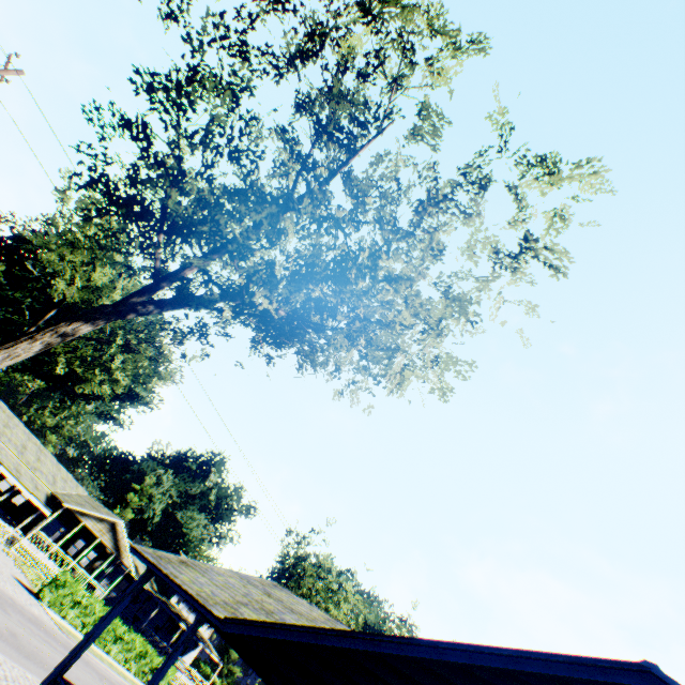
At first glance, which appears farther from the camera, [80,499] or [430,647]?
[80,499]

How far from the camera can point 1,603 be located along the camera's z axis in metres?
17.1

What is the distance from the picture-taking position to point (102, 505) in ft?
126

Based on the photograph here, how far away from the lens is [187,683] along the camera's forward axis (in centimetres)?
4328

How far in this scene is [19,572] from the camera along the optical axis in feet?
83.1

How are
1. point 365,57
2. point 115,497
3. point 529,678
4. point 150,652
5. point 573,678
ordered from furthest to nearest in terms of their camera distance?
point 115,497 → point 150,652 → point 365,57 → point 529,678 → point 573,678

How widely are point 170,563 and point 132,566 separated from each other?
3671 cm

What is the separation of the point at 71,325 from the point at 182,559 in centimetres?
723

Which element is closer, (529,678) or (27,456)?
(529,678)

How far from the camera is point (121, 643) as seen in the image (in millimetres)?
26719

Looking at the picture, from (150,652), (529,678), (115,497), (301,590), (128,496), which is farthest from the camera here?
(115,497)

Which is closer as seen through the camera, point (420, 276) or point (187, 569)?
point (420, 276)

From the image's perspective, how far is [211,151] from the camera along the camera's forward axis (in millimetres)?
7676

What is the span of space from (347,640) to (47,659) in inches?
781

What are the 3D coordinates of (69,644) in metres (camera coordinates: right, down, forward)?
(-16.31, 18.03, 20.42)

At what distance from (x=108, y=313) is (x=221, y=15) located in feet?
22.1

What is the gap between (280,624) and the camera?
240 inches

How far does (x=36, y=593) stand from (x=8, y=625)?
34.6 ft

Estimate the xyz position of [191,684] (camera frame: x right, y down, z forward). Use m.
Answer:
(-19.29, 43.56, 43.62)

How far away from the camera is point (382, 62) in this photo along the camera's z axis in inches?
366

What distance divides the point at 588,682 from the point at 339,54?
11311mm

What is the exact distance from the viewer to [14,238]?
47875 millimetres

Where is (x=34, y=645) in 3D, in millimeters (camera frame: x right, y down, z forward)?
(-14417, 14217, 16047)
